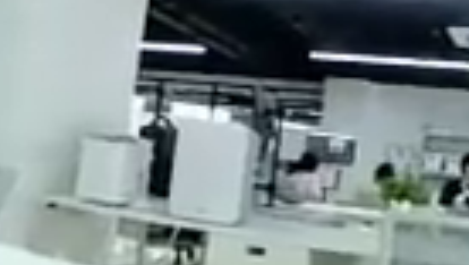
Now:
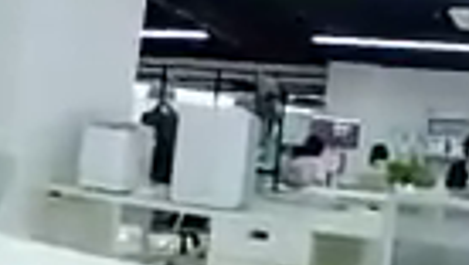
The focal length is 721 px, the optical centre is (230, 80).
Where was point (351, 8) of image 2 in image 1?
[350, 25]
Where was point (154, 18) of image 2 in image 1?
[153, 31]
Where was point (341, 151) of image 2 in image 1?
[336, 167]
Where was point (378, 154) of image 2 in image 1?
[384, 171]
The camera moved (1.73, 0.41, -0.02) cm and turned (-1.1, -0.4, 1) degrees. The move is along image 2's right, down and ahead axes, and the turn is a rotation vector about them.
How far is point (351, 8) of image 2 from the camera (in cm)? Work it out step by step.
In image 1: (350, 25)
Lens distortion: small
Without the rotation = (350, 25) rotated by (1.1, 0.4, -1) degrees = (354, 9)
Disparity in x = 354 − 351 = 3 px, too small to triangulate
Estimated depth ≈ 530.6 cm
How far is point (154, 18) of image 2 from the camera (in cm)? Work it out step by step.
In image 1: (153, 31)
Lens distortion: small
Without the rotation = (153, 31) rotated by (1.1, 0.4, -1) degrees = (157, 18)
Disparity in x = 157 − 154 = 3 px, too small to triangulate
Estimated depth ≈ 554.5 cm
